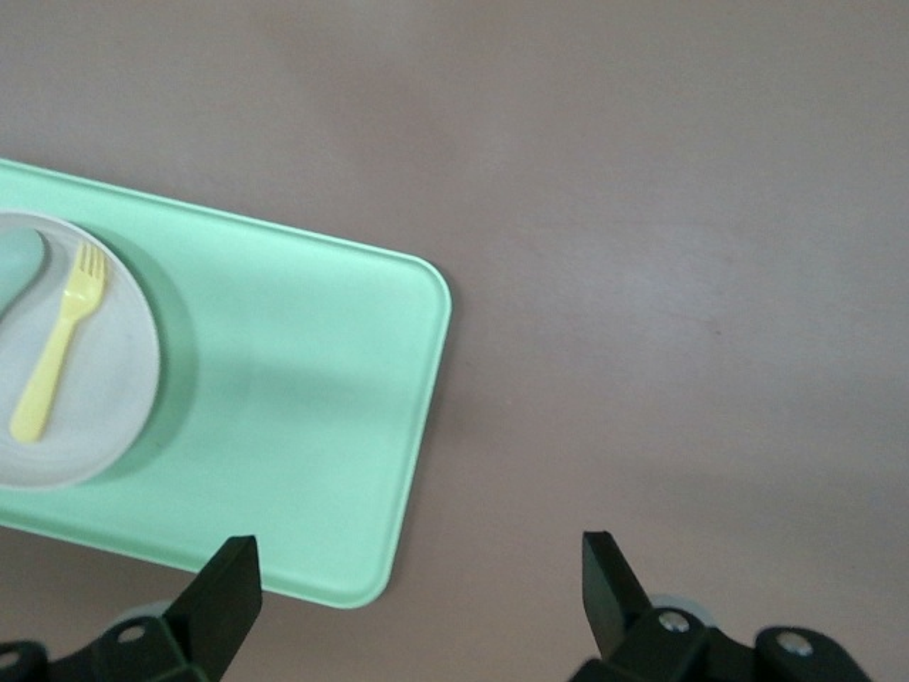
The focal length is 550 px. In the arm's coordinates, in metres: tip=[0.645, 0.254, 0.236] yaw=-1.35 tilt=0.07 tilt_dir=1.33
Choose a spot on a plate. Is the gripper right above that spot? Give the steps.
Plate: at (108, 380)
Where the gripper would land: (459, 397)
Offset right in the picture ≈ -0.257 m
Offset up in the picture ≈ 0.016 m
Picture right, in the arm's axes = (cos(yaw), sin(yaw)) = (cos(-1.35), sin(-1.35)) = (0.219, -0.976)
Picture up, in the arm's axes = (-sin(yaw), cos(yaw)) = (0.976, 0.219)
Move = offset right × picture right + offset up × picture up = -0.257 × (0.219, -0.976) + 0.016 × (0.976, 0.219) = (-0.041, 0.254) m
Target = tip + move = (0.645, 0.254) + (-0.041, 0.254) = (0.604, 0.508) m
Length of the move = √((-0.041)² + 0.254²) = 0.257 m
Lined up (within 0.02 m)? 0.257 ≥ 0.02, so no
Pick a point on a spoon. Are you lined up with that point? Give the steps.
Spoon: at (20, 245)
Where the gripper would land: (459, 397)
Offset right in the picture ≈ -0.299 m
Offset up in the picture ≈ 0.112 m
Picture right, in the arm's axes = (cos(yaw), sin(yaw)) = (cos(-1.35), sin(-1.35)) = (0.219, -0.976)
Picture up, in the arm's axes = (-sin(yaw), cos(yaw)) = (0.976, 0.219)
Move = offset right × picture right + offset up × picture up = -0.299 × (0.219, -0.976) + 0.112 × (0.976, 0.219) = (0.044, 0.316) m
Target = tip + move = (0.645, 0.254) + (0.044, 0.316) = (0.689, 0.570) m
Length of the move = √(0.044² + 0.316²) = 0.319 m
Lined up (within 0.02 m)? 0.319 ≥ 0.02, so no
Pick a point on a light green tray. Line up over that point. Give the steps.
Light green tray: at (304, 337)
Where the gripper would land: (459, 397)
Offset right in the picture ≈ -0.111 m
Offset up in the picture ≈ 0.045 m
Picture right, in the arm's axes = (cos(yaw), sin(yaw)) = (cos(-1.35), sin(-1.35)) = (0.219, -0.976)
Picture up, in the arm's axes = (-sin(yaw), cos(yaw)) = (0.976, 0.219)
Move = offset right × picture right + offset up × picture up = -0.111 × (0.219, -0.976) + 0.045 × (0.976, 0.219) = (0.020, 0.118) m
Target = tip + move = (0.645, 0.254) + (0.020, 0.118) = (0.665, 0.372) m
Length of the move = √(0.020² + 0.118²) = 0.120 m
Already lined up (within 0.02 m)? 0.120 ≥ 0.02, so no
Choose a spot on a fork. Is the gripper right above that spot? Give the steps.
Fork: at (83, 291)
Where the gripper would land: (459, 397)
Offset right in the picture ≈ -0.265 m
Offset up in the picture ≈ 0.079 m
Picture right, in the arm's axes = (cos(yaw), sin(yaw)) = (cos(-1.35), sin(-1.35)) = (0.219, -0.976)
Picture up, in the arm's axes = (-sin(yaw), cos(yaw)) = (0.976, 0.219)
Move = offset right × picture right + offset up × picture up = -0.265 × (0.219, -0.976) + 0.079 × (0.976, 0.219) = (0.019, 0.276) m
Target = tip + move = (0.645, 0.254) + (0.019, 0.276) = (0.664, 0.530) m
Length of the move = √(0.019² + 0.276²) = 0.277 m
Lined up (within 0.02 m)? 0.277 ≥ 0.02, so no
